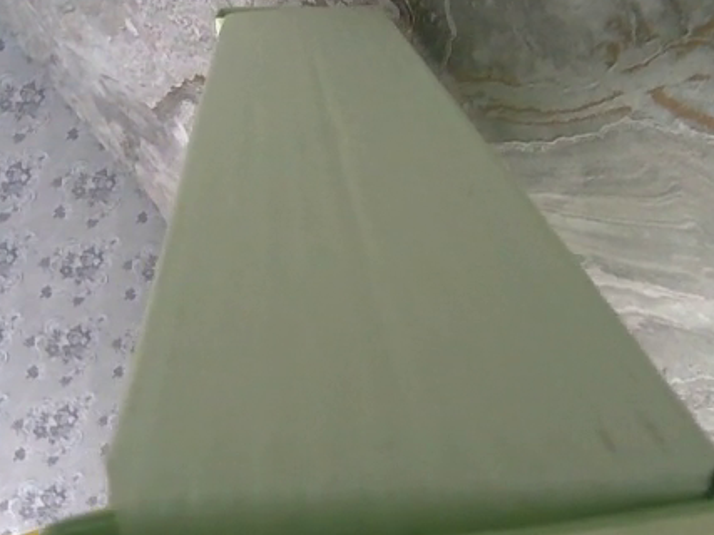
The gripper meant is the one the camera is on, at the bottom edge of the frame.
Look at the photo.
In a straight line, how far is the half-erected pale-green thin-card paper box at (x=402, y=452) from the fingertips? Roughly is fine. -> approx. 5 cm
